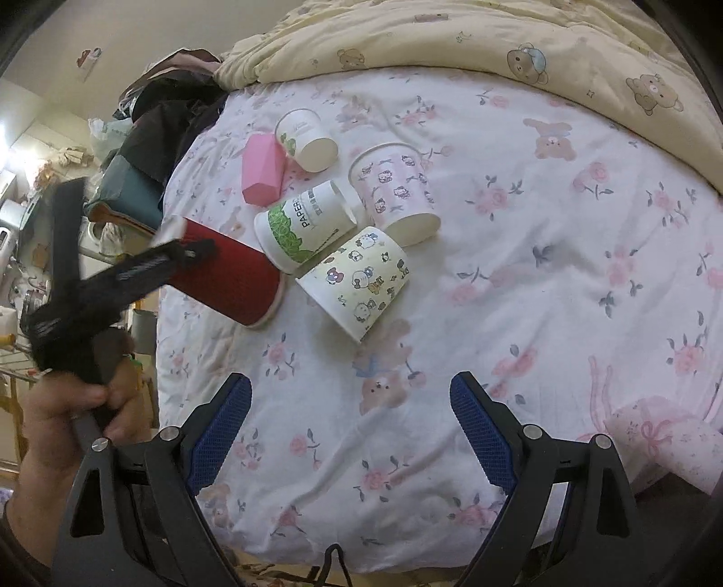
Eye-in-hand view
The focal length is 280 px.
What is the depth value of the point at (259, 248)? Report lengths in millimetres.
340
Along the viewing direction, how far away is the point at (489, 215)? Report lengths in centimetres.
20
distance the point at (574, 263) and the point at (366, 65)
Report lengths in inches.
16
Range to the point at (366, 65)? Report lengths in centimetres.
33
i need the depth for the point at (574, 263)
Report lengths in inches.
6
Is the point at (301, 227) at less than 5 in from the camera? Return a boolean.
False
